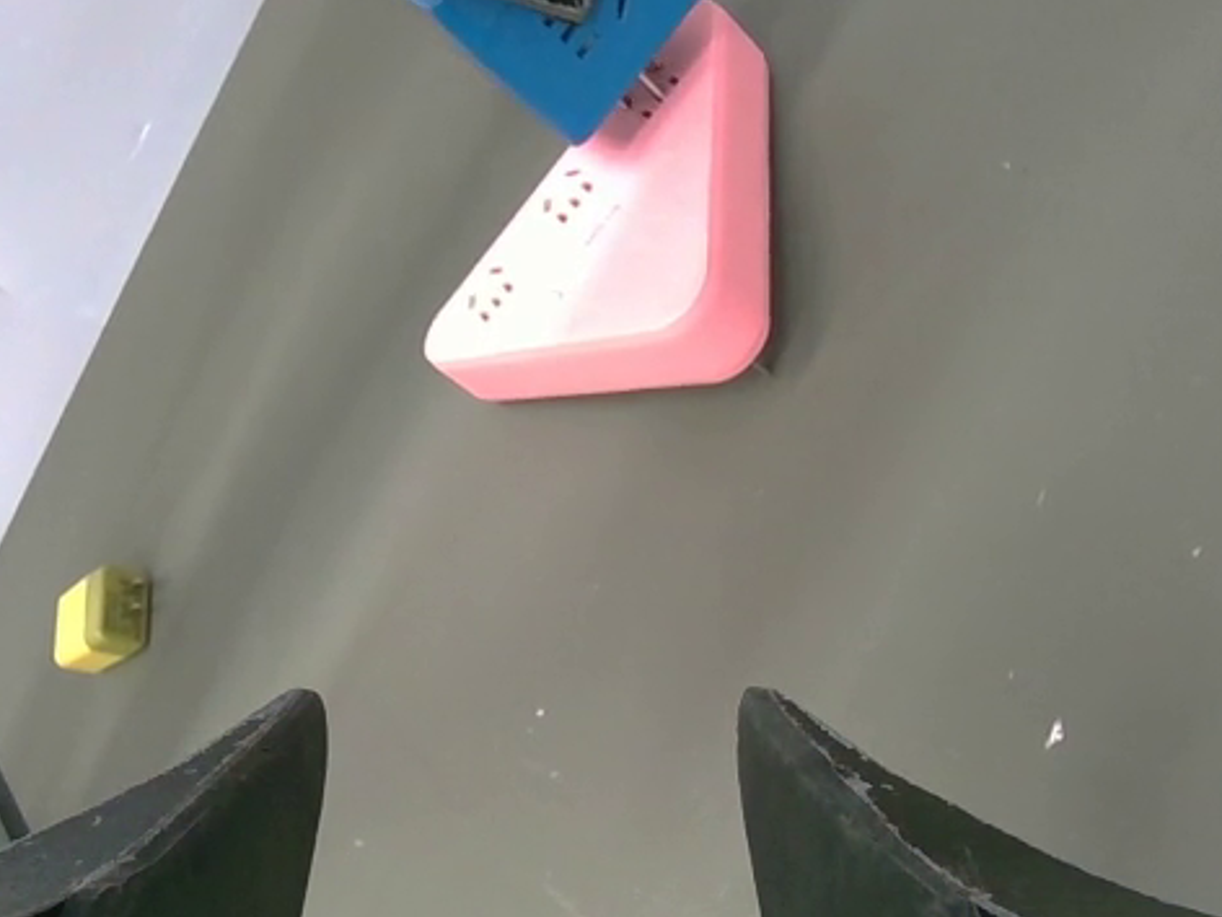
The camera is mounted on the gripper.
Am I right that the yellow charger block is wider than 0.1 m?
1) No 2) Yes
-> 1)
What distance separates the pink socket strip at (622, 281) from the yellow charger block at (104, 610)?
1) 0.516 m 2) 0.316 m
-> 2)
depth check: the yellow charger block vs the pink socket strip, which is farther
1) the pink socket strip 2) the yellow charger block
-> 2)
